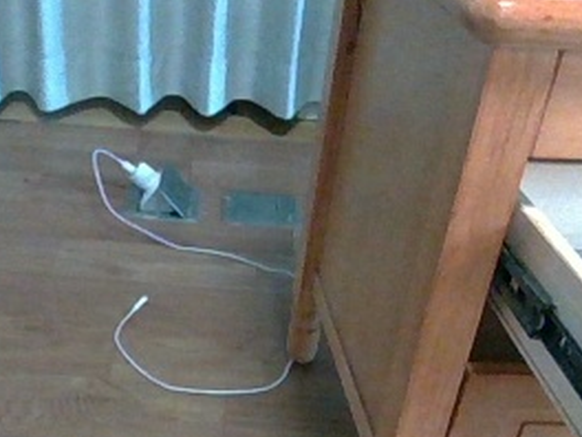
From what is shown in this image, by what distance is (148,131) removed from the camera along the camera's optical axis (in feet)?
5.467

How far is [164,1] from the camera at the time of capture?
63.05 inches

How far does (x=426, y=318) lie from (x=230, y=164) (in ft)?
3.339

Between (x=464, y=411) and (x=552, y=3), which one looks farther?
(x=464, y=411)

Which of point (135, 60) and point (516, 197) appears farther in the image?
point (135, 60)

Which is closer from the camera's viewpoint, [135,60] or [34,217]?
[34,217]

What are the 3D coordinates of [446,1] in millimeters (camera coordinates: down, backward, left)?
(-118, -525, -83)

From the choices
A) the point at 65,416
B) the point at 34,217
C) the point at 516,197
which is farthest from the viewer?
the point at 34,217

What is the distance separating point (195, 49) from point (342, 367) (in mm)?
947

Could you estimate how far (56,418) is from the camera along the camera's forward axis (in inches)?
35.61

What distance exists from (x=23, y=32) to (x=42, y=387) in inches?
33.74

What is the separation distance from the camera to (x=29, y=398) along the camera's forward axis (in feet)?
3.046

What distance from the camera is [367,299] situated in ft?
2.507

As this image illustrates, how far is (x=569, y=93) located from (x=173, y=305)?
0.704 metres

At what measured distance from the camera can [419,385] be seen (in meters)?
0.606

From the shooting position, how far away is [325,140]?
0.893 m

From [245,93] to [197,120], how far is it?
107 mm

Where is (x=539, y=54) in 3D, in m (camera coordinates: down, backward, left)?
(-0.084, -0.506, -0.128)

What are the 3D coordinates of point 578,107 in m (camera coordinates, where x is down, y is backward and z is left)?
(-0.059, -0.527, -0.155)

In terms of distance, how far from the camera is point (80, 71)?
165.6 cm

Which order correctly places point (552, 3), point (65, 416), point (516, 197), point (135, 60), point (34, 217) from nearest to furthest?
point (552, 3), point (516, 197), point (65, 416), point (34, 217), point (135, 60)

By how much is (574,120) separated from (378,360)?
0.259 m

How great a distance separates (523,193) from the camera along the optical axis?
0.583 metres
